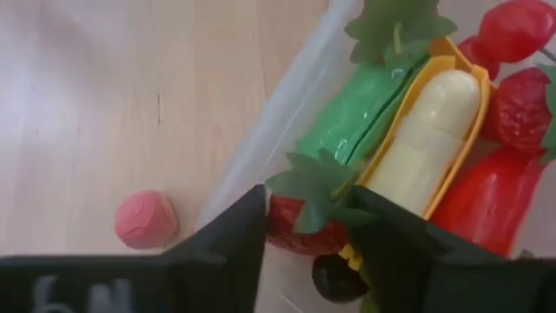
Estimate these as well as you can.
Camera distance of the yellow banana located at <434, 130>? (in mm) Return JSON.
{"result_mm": 118}
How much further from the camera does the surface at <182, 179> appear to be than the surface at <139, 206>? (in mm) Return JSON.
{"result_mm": 24}
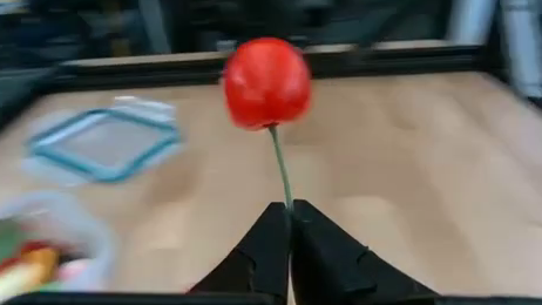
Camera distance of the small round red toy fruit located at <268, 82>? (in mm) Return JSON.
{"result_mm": 93}
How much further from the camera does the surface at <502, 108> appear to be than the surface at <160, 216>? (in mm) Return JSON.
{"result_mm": 168}
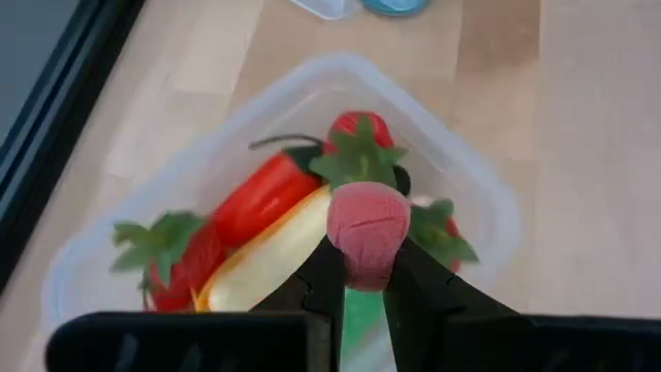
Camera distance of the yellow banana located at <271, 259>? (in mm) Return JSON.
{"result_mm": 147}
